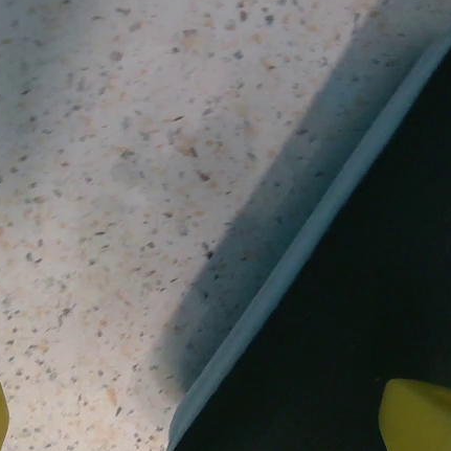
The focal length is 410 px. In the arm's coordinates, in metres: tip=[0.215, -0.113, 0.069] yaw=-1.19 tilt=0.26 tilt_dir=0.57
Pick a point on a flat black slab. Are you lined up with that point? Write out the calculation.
Flat black slab: pixel (395, 309)
Going straight down, the gripper lands at: (200, 309)
Gap right in the image ≈ 0.065 m
Gap up in the image ≈ 0.005 m
Image right, in the arm's axes = (cos(yaw), sin(yaw)) = (cos(-1.19), sin(-1.19)) = (0.372, -0.928)
Image up, in the arm's axes = (-sin(yaw), cos(yaw)) = (0.928, 0.372)
Move = gap right × image right + gap up × image up = 0.065 × (0.372, -0.928) + 0.005 × (0.928, 0.372) = (0.029, -0.058) m
New position = tip + move = (0.215, -0.113) + (0.029, -0.058) = (0.244, -0.171) m
Distance to move = √(0.029² + (-0.058)²) = 0.065 m
Lined up (within 0.02 m)? 0.065 ≥ 0.02, so no
